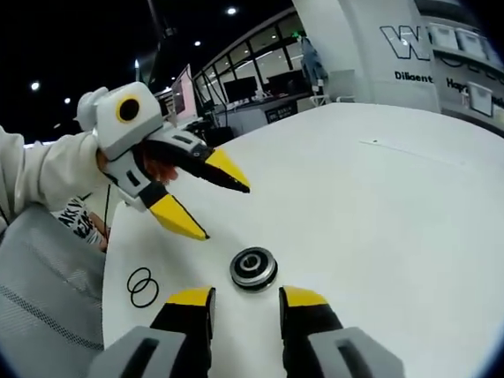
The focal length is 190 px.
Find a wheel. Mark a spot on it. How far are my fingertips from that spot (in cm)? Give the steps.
Where the fingertips would meet: at (247, 285), depth: about 12.5 cm
Wheel: at (254, 268), depth: about 14.9 cm
Forward = object depth - fingertip depth = 14.9 - 12.5 = 2.4 cm
Right of the fingertips: about 0.7 cm
Down from the fingertips: about -0.4 cm
Distance = sqrt(forward^2 + right^2 + down^2) = sqrt(2.4^2 + 0.7^2 + (-0.4)^2) = 2.5 cm
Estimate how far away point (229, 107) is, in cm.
265.0
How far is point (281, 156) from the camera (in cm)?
39.1
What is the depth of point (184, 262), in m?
0.21
